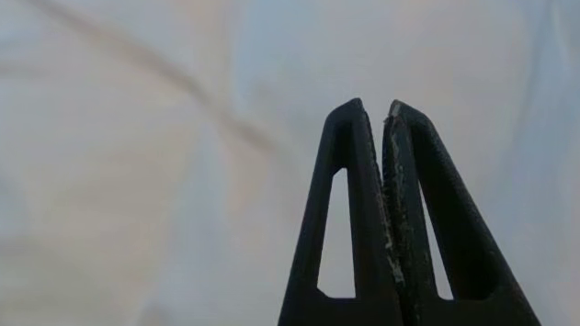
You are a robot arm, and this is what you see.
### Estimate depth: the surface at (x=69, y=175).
About 43.7 cm.

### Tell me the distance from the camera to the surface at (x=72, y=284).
Approximately 42.7 cm.

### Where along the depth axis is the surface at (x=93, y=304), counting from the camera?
About 42.5 cm from the camera.

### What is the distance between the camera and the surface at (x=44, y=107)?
Estimated at 45.9 cm.

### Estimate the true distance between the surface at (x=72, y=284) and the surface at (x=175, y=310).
8.2 cm

